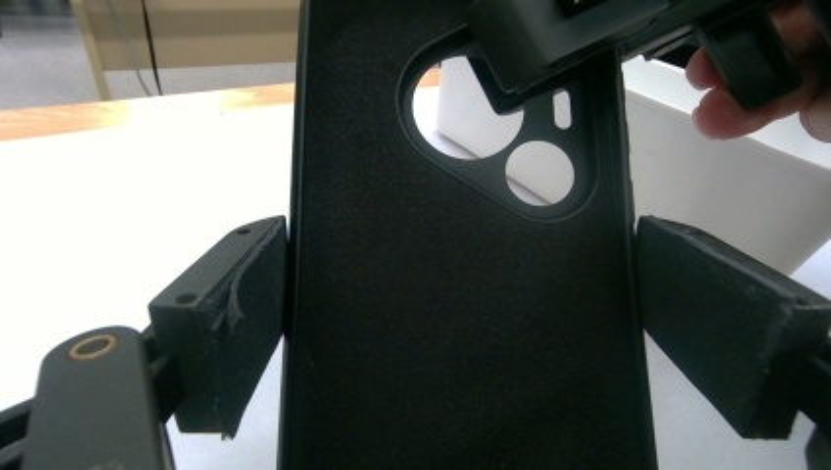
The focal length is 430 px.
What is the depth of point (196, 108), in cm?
39.7
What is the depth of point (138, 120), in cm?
36.3
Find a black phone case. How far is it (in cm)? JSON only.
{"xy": [465, 363], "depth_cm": 8.4}
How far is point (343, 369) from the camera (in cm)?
8.2
